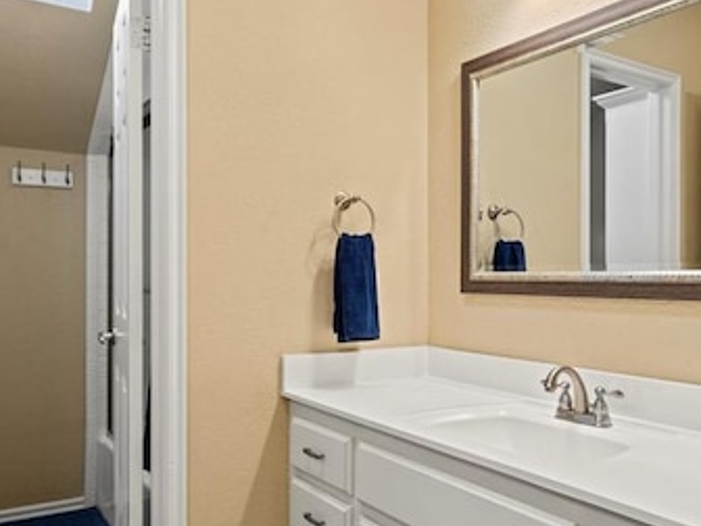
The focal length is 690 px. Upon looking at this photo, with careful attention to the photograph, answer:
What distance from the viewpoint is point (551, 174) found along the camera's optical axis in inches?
77.5

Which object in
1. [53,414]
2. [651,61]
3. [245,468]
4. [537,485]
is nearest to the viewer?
[537,485]

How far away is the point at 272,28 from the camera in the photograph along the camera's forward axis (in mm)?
2066

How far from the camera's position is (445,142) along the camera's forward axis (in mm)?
2317

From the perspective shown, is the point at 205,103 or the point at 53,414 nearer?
the point at 205,103

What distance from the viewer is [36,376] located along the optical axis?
10.7 feet

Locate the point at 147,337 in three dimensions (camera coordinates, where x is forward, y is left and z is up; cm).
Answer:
(204, 59, -22)

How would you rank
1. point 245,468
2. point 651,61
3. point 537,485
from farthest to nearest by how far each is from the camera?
point 245,468 → point 651,61 → point 537,485

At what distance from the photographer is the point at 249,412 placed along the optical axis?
202cm

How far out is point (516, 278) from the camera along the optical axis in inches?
79.4

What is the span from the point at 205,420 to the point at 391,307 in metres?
0.70

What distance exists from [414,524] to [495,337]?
74 cm

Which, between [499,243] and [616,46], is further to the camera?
[499,243]

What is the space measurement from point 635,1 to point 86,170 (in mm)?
2594

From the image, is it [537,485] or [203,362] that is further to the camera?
[203,362]

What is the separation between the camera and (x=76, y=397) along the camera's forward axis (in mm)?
3352

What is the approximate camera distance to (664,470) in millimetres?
1222

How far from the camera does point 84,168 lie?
3.36 meters

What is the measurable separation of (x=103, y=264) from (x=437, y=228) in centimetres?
181

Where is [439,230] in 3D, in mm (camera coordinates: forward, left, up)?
(2338, -304, 110)

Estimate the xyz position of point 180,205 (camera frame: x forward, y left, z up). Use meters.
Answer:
(1.90, 0.46, 0.16)

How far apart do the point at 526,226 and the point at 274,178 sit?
0.76 metres

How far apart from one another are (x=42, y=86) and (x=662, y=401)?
103 inches
